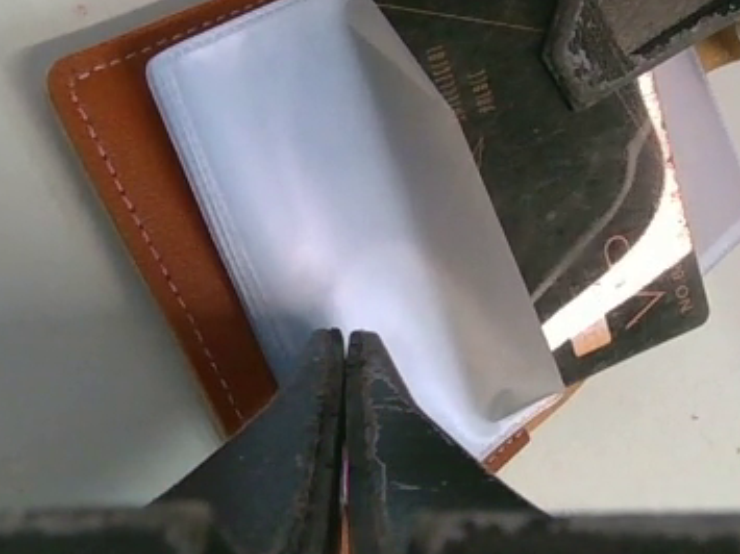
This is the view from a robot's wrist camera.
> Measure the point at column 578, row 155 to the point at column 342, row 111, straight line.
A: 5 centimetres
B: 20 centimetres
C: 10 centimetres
A
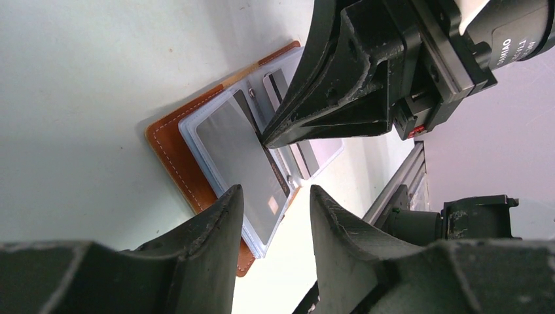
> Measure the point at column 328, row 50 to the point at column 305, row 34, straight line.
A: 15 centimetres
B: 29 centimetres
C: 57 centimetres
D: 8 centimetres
A
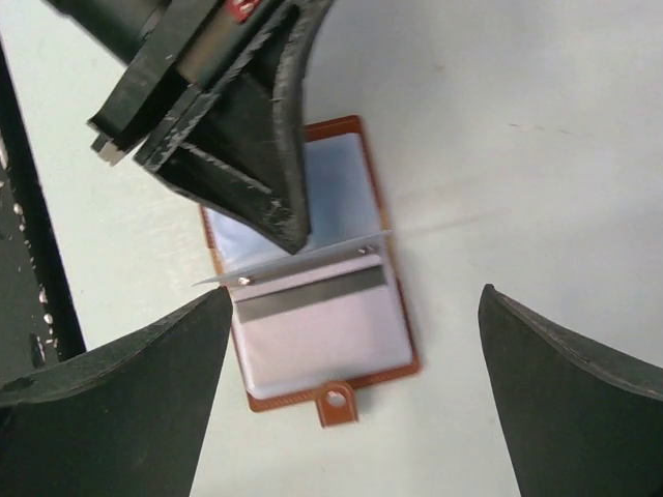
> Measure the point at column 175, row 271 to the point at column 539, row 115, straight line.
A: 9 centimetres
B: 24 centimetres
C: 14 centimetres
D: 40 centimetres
B
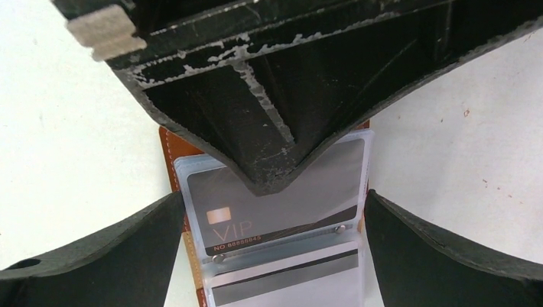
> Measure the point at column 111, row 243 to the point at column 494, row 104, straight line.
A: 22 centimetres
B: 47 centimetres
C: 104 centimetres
A
